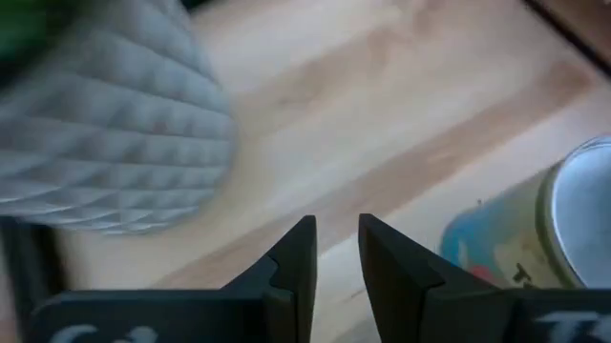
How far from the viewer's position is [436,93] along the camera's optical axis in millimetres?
228

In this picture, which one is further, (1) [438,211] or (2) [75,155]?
(1) [438,211]

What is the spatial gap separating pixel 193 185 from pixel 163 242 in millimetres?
52

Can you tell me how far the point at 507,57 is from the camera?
236 millimetres

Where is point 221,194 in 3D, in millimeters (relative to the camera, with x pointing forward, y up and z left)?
(207, -13, 59)

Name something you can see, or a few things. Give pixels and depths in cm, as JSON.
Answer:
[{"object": "blue-label can", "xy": [535, 239], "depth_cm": 10.5}, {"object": "pot", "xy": [106, 134], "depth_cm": 11.0}]

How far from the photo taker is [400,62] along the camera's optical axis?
0.239 meters

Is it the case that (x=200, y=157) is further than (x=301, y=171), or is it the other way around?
(x=301, y=171)

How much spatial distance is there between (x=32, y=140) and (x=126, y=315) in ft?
0.295

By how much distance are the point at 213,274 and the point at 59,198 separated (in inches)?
3.74

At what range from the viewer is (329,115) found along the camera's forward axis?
0.738ft

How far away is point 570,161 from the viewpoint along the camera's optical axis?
10.2 cm

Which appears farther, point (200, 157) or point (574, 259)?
point (200, 157)

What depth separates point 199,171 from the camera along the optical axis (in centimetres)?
17.3

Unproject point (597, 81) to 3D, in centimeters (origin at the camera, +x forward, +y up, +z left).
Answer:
(22.5, 6.9, -21.2)

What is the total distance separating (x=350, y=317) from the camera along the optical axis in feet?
0.583

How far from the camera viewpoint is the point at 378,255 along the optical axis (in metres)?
0.081

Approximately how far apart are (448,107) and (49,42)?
222 mm
